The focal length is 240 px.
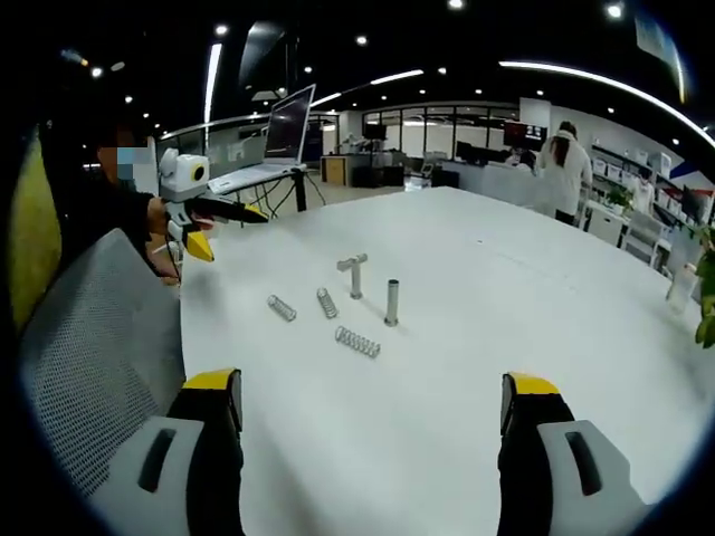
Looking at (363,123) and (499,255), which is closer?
(499,255)

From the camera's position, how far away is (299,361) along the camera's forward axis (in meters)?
0.230

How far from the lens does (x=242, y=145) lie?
4.526 metres

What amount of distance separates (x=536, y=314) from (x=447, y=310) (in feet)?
0.473

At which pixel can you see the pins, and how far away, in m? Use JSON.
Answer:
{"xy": [391, 303], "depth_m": 0.263}

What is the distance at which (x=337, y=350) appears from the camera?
9.65 inches

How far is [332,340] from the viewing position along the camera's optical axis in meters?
0.258

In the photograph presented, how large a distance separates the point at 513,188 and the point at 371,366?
1.342m

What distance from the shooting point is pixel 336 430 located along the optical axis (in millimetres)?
164

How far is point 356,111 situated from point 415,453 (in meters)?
7.011

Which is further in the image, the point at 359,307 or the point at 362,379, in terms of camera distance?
the point at 359,307

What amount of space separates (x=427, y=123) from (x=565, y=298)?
20.501ft

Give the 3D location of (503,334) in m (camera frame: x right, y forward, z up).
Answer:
(0.170, 0.252, -0.077)

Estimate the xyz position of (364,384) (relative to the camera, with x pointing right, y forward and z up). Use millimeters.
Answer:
(-1, 207, -106)

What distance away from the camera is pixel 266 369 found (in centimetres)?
21.8

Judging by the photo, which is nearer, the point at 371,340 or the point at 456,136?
the point at 371,340

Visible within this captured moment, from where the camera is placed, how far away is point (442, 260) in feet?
1.387

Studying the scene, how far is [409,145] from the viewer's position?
5.481m
